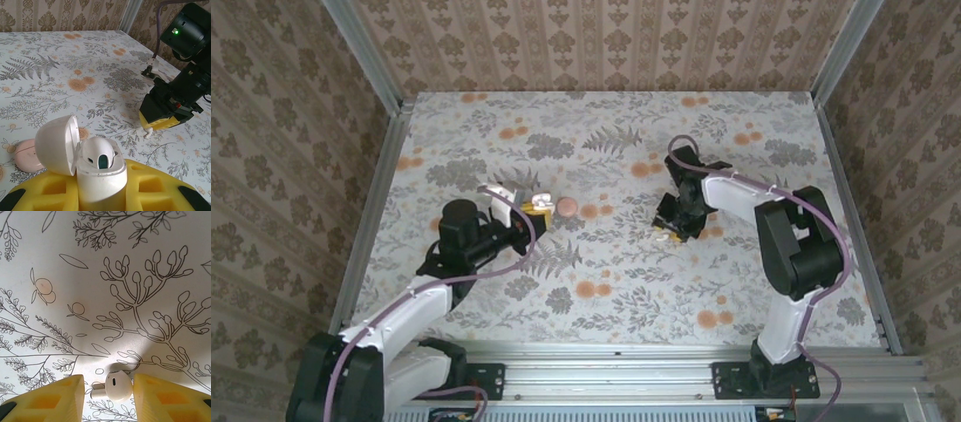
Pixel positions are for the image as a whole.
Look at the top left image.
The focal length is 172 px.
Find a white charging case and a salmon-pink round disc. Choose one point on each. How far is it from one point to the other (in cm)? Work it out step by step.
White charging case: at (101, 178), depth ~ 5.9 cm
Salmon-pink round disc: at (28, 154), depth ~ 23.3 cm
Gap in the image plane ~ 10.5 cm
Depth gap = 23.3 - 5.9 = 17.4 cm
Straight-line distance = sqrt(gap in the image plane**2 + depth gap**2) = sqrt(10.5**2 + 17.4**2) = 20.3 cm
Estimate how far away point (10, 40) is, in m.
0.462
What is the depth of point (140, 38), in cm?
83.2
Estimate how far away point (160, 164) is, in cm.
31.9
